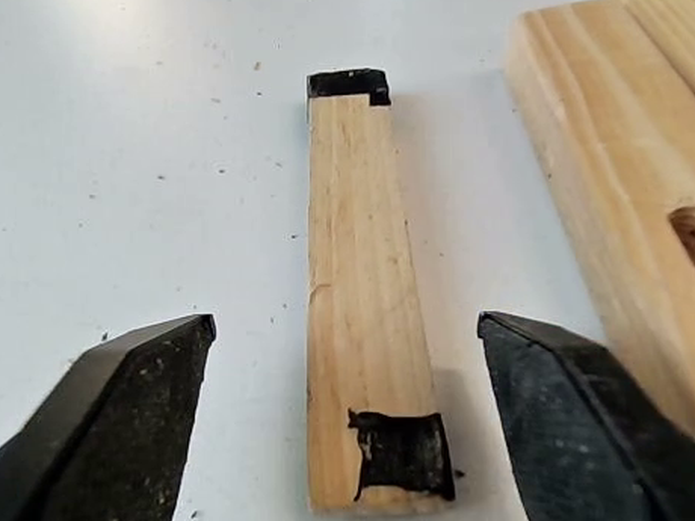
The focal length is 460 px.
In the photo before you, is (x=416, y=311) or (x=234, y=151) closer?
(x=416, y=311)

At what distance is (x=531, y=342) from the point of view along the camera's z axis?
0.256ft

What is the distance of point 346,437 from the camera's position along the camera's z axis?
0.091 m

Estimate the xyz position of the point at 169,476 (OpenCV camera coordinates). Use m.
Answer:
(-0.033, 0.041, 0.082)

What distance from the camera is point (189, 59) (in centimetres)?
19.1

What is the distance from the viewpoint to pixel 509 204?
0.449 ft

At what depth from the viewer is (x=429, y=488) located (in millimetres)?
85

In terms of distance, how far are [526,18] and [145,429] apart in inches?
6.58

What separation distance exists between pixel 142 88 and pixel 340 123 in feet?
0.278

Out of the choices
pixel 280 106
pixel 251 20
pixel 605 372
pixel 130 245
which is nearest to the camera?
pixel 605 372

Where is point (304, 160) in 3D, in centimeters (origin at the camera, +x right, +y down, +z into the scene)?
(-1.4, -3.2, 15.1)

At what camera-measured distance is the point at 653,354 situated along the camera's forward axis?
0.095 metres

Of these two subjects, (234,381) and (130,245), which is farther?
(130,245)

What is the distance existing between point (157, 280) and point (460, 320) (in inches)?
3.18

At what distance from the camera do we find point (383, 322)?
0.106m

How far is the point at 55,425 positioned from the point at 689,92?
0.560 feet

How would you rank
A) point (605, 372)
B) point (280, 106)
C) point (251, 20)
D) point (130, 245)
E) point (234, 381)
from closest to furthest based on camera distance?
point (605, 372)
point (234, 381)
point (130, 245)
point (280, 106)
point (251, 20)

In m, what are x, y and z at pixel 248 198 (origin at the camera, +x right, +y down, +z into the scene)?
(-0.030, -0.019, 0.141)

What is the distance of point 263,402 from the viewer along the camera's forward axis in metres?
0.101

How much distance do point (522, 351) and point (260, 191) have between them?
0.092m

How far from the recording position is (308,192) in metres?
0.131

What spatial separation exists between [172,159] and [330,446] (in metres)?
0.110

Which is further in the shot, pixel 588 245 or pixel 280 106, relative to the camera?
pixel 280 106
